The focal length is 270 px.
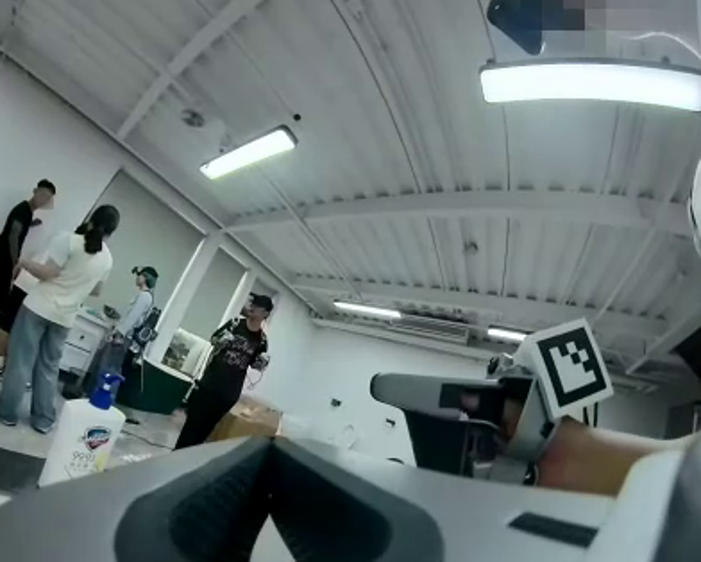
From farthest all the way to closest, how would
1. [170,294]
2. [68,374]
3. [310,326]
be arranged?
[310,326], [170,294], [68,374]

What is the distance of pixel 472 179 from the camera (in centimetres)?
216.7

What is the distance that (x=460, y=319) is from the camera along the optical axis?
4.31 meters

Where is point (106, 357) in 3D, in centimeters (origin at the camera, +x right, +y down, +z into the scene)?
(-213.7, 66.5, 169.4)

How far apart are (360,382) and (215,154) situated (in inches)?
166.94

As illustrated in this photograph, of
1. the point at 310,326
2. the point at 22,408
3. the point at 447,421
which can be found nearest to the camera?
the point at 447,421

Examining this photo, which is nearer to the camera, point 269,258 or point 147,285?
point 147,285

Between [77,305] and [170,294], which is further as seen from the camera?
[170,294]

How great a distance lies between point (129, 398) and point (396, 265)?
3589 mm

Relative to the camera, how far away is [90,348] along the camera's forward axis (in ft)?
5.88

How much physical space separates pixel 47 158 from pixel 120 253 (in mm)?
1435

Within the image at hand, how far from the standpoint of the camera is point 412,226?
113.67 inches

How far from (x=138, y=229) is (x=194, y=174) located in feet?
3.38

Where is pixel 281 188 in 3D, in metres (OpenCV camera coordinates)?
(-0.726, -1.045, 2.899)

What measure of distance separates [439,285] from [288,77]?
9.741 feet

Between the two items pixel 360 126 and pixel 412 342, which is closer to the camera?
pixel 360 126

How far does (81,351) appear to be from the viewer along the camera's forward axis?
67.24 inches

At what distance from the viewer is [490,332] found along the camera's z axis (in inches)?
141.60

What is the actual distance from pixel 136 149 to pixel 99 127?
56.0 centimetres

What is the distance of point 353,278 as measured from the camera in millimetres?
4368

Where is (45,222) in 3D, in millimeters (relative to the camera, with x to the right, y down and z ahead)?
(-3079, -741, 1655)

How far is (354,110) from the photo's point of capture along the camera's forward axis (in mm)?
1887

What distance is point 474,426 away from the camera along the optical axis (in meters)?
0.21
